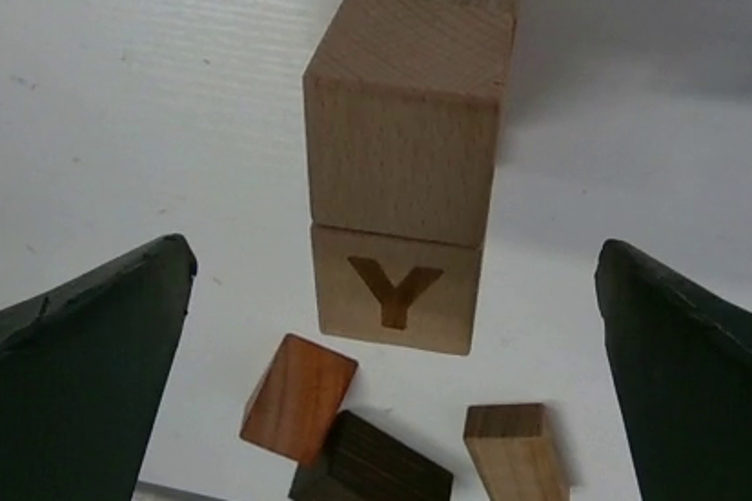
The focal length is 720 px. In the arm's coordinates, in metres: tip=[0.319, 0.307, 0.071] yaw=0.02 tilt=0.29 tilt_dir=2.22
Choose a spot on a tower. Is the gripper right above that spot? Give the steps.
Tower: at (412, 79)
Spot straight below the gripper: (391, 254)
Offset right in the picture ≈ 0.008 m
Offset up in the picture ≈ 0.050 m
Picture right, in the arm's axes = (cos(yaw), sin(yaw)) = (cos(0.02), sin(0.02)) = (1.000, 0.020)
Picture up, in the arm's axes = (-sin(yaw), cos(yaw)) = (-0.020, 1.000)
Move = offset right × picture right + offset up × picture up = 0.008 × (1.000, 0.020) + 0.050 × (-0.020, 1.000) = (0.007, 0.050) m
Goal = tip + move = (0.319, 0.307) + (0.007, 0.050) = (0.326, 0.357) m
Distance to move = √(0.007² + 0.050²) = 0.050 m
Lined up (within 0.02 m)? 0.050 ≥ 0.02, so no
